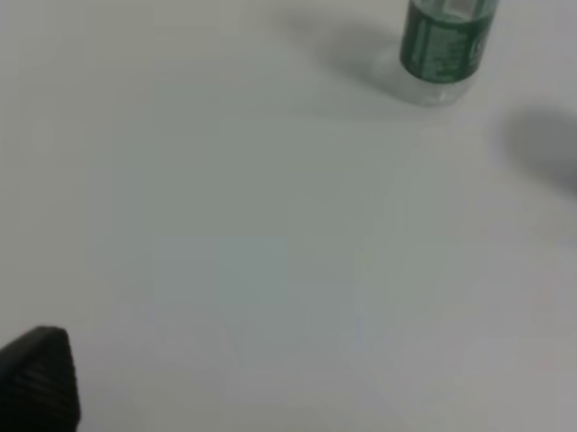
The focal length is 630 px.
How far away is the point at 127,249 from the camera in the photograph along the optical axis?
13.80 inches

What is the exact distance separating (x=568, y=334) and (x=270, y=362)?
0.497ft

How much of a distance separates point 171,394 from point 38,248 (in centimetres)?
11.5

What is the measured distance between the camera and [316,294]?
0.336 metres

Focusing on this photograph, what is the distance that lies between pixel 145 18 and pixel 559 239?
0.312 m

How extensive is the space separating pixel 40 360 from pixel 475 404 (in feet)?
0.796

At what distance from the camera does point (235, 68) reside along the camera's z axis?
0.429m

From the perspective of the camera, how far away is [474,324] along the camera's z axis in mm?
326

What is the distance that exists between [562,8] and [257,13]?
0.222 meters

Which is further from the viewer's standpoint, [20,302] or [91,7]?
[91,7]

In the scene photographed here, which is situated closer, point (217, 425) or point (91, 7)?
point (217, 425)

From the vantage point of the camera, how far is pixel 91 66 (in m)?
0.428

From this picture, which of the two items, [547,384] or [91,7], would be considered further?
[91,7]

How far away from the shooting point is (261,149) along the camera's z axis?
391 millimetres

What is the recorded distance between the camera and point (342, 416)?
0.982ft

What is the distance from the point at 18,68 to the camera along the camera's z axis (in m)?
0.426

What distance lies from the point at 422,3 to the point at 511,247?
0.146 meters

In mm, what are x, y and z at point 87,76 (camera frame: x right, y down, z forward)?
(-132, -92, 423)

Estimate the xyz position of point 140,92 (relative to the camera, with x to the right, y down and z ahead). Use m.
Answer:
(-0.096, -0.080, 0.416)

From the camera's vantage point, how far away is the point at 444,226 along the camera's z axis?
0.360 metres

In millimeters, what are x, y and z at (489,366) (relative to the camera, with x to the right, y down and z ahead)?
(99, 74, 314)
